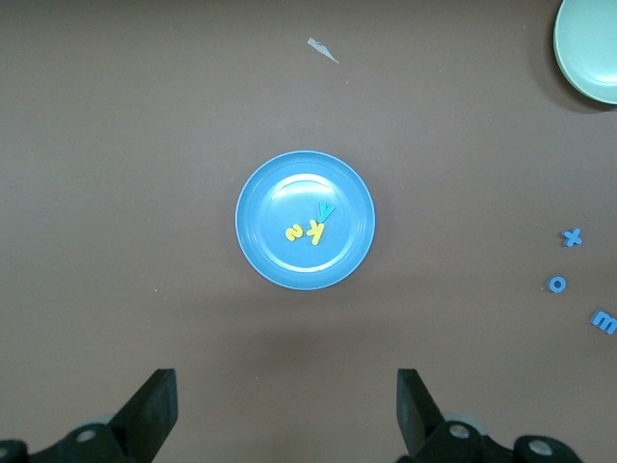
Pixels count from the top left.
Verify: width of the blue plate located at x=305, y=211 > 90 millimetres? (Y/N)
Y
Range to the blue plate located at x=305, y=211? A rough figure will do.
546 millimetres
